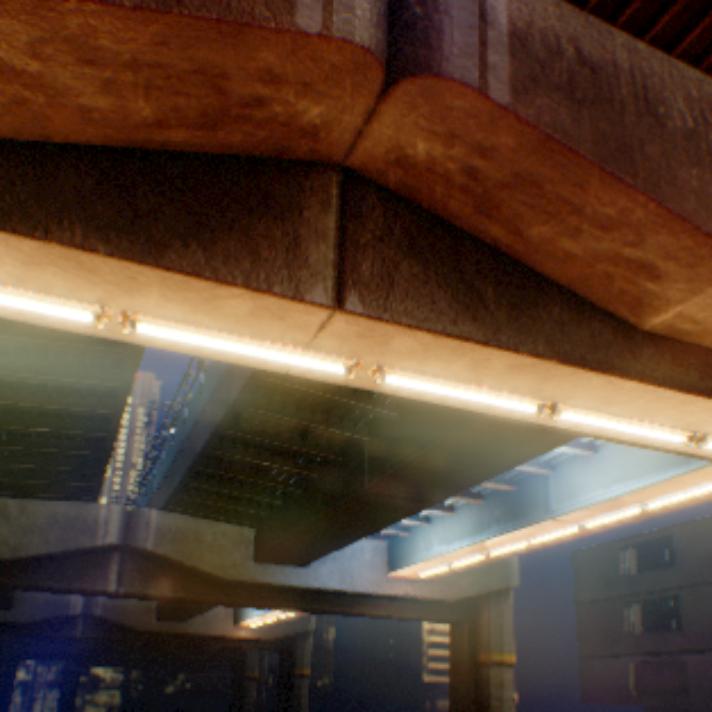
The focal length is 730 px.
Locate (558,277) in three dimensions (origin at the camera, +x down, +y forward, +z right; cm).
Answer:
(-75, 776, 211)

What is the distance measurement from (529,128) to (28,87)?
12.9ft

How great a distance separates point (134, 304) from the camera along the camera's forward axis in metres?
6.69

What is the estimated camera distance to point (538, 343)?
7.43 metres

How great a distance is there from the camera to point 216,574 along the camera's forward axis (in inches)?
989

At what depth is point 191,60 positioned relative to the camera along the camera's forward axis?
575 centimetres

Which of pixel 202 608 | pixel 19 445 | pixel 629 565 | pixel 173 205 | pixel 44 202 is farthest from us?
pixel 202 608

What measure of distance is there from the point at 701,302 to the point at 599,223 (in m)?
1.50

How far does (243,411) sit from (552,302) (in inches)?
410

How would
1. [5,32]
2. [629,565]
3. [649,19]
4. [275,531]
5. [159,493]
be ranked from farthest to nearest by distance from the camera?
[629,565] → [159,493] → [275,531] → [649,19] → [5,32]

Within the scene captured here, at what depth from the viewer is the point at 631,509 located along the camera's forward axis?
1780 cm

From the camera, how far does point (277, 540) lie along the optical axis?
23308 millimetres

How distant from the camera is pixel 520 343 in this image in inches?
289

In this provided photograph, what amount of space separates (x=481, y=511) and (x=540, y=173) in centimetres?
1694

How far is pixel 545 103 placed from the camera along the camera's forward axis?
6.59m

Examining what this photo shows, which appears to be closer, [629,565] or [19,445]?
[19,445]

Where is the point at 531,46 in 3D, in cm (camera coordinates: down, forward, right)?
(-263, 681, 153)

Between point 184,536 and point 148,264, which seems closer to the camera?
point 148,264

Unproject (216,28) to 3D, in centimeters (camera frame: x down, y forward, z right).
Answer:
(-226, 555, -99)

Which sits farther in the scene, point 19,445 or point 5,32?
point 19,445

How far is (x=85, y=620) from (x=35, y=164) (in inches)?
1896

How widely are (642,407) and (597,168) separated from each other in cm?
311

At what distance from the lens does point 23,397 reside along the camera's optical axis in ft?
54.7
